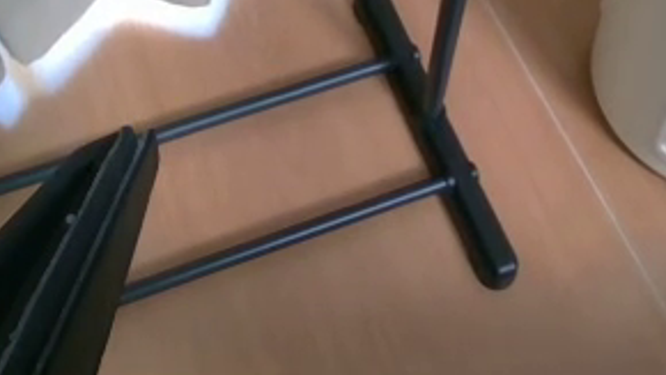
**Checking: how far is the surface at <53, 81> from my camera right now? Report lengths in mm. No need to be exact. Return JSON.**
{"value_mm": 890}

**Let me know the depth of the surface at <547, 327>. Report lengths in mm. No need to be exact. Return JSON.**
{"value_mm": 748}

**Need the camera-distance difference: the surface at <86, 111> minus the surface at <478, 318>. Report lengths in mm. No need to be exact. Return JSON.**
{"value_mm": 118}

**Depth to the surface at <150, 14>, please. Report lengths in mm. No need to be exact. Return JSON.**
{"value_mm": 925}

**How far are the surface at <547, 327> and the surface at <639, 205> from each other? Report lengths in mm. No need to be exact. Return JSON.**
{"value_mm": 179}

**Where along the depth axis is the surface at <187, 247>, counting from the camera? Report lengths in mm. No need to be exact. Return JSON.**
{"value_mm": 798}

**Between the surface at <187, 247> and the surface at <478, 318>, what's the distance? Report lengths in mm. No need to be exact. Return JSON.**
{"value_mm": 311}

